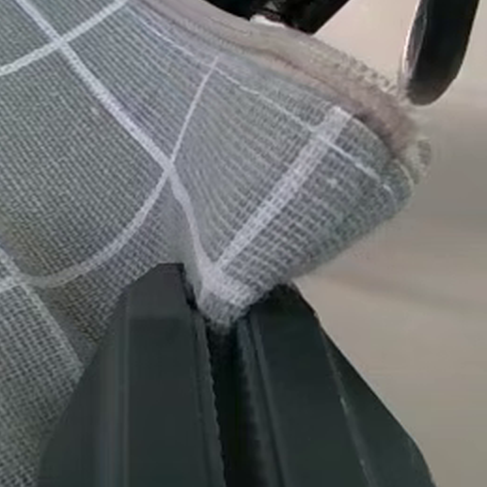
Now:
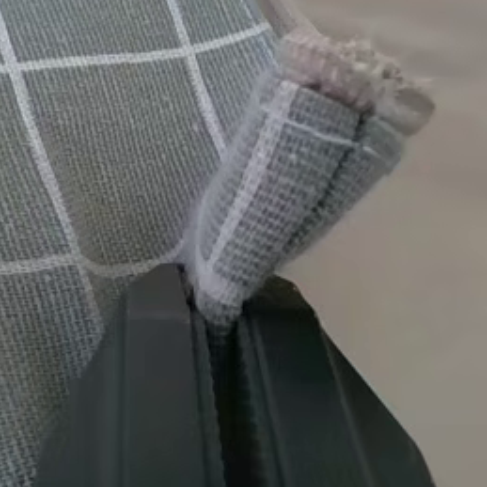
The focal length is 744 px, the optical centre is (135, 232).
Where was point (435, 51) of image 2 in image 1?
hidden
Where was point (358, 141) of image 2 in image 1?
moved
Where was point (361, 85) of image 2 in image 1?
moved
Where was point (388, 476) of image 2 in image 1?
on the gripper
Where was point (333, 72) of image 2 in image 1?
moved
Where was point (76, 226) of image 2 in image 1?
moved
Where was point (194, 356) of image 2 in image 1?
on the gripper
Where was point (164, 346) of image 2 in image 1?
on the gripper
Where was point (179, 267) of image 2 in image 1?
on the gripper
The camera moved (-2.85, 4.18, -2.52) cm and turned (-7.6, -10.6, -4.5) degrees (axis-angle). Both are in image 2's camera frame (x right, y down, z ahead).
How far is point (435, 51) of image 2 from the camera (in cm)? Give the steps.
Same point in image 1: hidden, so can't triangulate
Depth by eye: about 21.1 cm
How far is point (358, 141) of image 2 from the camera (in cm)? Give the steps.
Same point in image 1: it moved, so can't triangulate
Depth by eye: about 6.7 cm
